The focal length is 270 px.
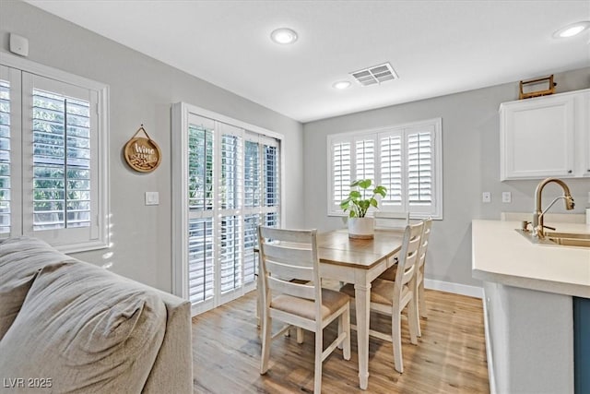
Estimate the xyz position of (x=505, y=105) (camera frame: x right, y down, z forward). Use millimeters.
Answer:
(2188, -948, 2771)

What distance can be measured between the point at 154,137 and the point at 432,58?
2.68 m

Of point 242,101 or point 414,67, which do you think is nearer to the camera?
point 414,67

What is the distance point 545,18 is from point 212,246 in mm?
3393

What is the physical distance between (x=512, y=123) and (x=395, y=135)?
126 cm

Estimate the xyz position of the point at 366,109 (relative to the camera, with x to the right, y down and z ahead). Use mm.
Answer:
(1047, -1283, 3908)

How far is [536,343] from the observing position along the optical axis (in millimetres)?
908

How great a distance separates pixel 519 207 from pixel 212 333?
3.43m

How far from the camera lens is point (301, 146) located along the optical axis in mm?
4590

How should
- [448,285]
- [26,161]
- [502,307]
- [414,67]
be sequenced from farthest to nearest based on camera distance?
[448,285], [414,67], [26,161], [502,307]

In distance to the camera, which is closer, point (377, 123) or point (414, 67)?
point (414, 67)

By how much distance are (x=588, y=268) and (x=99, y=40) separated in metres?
3.21

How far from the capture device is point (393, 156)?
3.69 m

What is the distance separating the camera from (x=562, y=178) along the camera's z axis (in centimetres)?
264

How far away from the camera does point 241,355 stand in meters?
2.03

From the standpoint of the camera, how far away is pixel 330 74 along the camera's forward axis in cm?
280

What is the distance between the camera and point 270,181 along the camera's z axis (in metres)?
3.88

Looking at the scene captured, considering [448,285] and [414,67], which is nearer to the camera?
[414,67]

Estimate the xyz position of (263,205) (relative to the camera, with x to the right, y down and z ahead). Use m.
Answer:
(-0.44, 0.11, 3.67)

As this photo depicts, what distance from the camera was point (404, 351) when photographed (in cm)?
207

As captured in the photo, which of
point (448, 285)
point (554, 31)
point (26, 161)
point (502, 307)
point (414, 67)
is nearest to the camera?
point (502, 307)

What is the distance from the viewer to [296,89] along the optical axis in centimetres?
320

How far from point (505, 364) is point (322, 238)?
168cm
